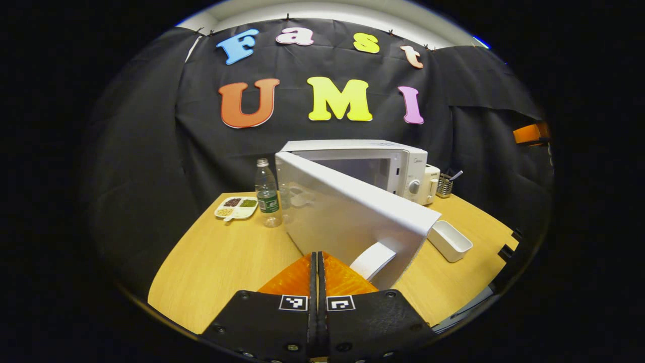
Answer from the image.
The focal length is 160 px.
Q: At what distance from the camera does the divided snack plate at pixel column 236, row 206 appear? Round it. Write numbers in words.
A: Fifty-two centimetres
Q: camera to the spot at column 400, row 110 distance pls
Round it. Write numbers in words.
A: Seventy-seven centimetres
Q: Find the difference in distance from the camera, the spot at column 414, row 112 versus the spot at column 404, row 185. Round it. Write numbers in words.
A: Thirty-eight centimetres
